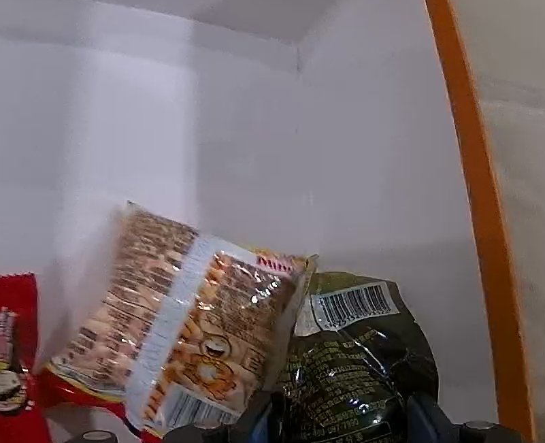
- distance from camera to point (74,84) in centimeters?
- ~22.0cm
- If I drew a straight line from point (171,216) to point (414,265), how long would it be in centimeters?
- ~10.7cm
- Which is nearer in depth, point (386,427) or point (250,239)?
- Point (386,427)
